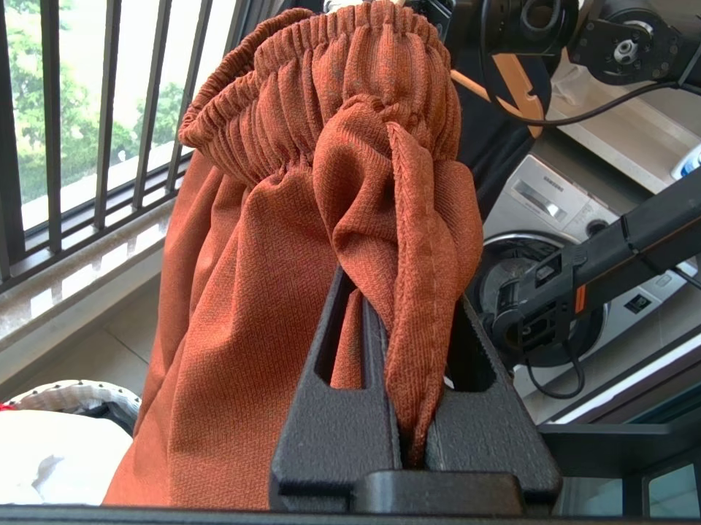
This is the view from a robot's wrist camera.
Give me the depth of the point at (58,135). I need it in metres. Close to 0.946 m.
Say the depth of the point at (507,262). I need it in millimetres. It's about 1298 mm away.
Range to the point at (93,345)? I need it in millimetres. Roughly 1312 mm from the viewpoint.
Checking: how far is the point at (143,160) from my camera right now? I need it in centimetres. That's 127.0 cm.
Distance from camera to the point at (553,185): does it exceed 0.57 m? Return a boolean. True
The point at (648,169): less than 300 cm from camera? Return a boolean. True
